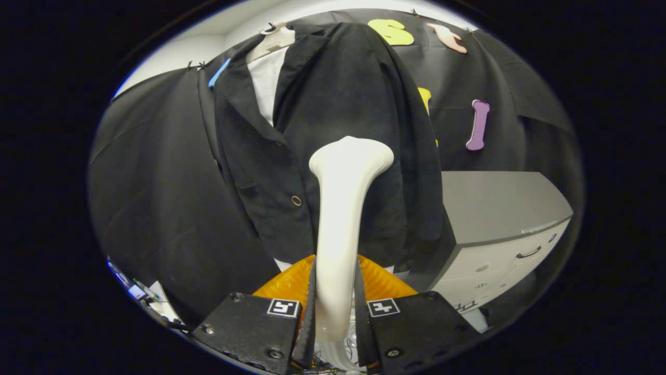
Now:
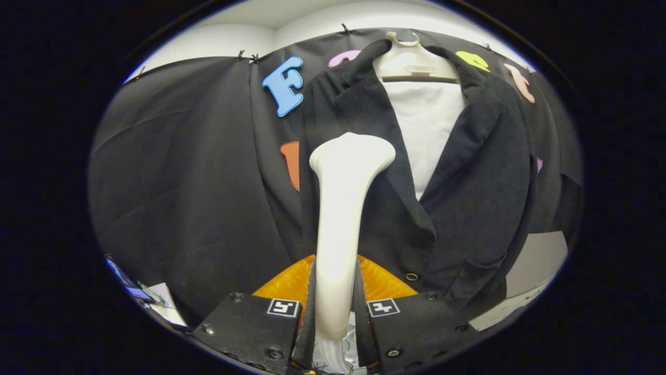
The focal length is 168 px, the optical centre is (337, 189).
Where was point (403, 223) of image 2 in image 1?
[266, 151]
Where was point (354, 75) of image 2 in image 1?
[230, 66]
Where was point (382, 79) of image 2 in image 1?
[249, 62]
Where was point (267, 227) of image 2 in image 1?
[230, 209]
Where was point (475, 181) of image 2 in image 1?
[310, 99]
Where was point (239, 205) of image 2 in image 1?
[201, 191]
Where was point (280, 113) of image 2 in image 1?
hidden
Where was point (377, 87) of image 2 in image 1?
[243, 67]
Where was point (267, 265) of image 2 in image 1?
[238, 246]
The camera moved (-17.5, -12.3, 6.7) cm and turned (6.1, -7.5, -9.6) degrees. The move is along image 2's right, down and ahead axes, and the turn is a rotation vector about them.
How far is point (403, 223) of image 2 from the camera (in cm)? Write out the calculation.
Match in image 1: (266, 151)
Lens distortion: too large to triangulate
Depth by eye ≈ 23.1 cm
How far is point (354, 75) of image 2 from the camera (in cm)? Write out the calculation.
Match in image 1: (230, 66)
Lens distortion: too large to triangulate
Depth by eye ≈ 18.8 cm
